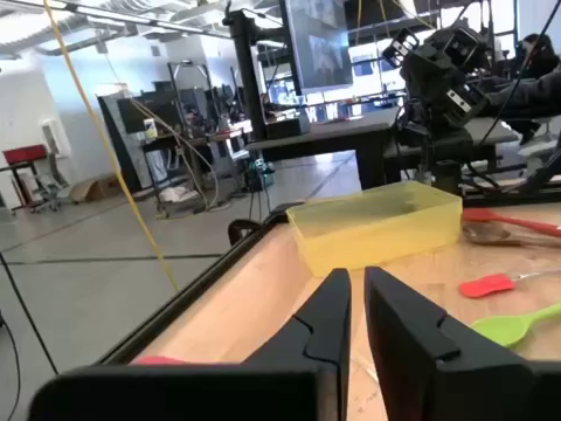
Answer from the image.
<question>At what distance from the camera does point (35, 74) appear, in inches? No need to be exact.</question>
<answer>Approximately 219 inches</answer>
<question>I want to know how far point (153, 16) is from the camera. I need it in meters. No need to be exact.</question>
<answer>Approximately 5.02 meters</answer>
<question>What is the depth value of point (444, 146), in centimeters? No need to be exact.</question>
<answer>Approximately 67 centimeters</answer>
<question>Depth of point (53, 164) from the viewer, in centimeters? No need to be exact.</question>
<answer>Approximately 585 centimeters</answer>
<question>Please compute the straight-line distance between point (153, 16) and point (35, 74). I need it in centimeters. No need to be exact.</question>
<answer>Approximately 193 centimeters</answer>
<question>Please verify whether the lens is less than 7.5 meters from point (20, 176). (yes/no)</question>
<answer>Yes</answer>
